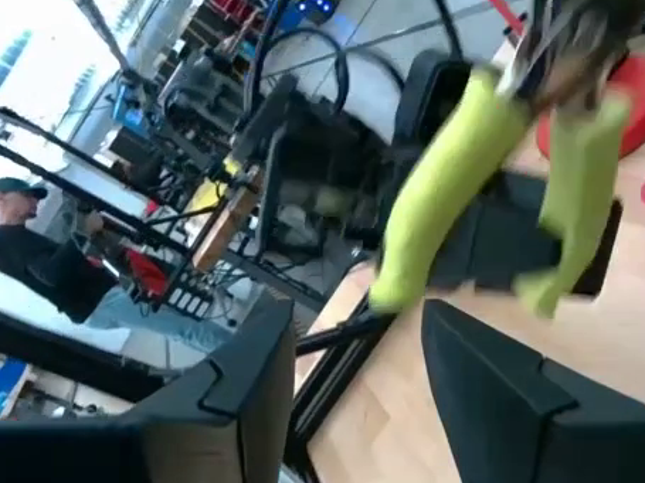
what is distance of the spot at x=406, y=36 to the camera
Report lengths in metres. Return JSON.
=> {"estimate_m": 3.74}
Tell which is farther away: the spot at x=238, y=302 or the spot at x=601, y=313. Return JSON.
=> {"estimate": "spot at x=238, y=302"}
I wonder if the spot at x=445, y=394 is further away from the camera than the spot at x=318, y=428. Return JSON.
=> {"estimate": false}
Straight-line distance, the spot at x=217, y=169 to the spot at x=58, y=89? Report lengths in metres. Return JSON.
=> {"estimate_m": 2.90}
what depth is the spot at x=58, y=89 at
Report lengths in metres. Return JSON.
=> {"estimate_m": 4.01}
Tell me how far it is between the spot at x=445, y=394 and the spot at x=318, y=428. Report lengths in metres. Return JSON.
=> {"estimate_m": 0.64}
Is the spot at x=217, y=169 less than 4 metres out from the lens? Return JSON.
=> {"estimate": true}
